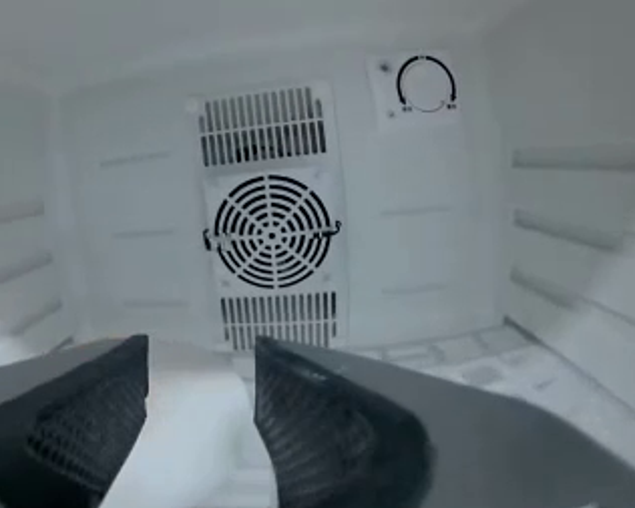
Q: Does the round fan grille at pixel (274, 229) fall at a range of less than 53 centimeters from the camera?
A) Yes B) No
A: A
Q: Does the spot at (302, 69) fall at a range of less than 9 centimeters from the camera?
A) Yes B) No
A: B
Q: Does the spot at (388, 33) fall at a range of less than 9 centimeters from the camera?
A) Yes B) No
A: B
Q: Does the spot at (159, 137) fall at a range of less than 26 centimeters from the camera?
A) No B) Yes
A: B
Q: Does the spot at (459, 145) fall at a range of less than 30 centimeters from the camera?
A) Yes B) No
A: A
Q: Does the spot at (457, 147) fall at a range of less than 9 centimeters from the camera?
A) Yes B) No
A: B
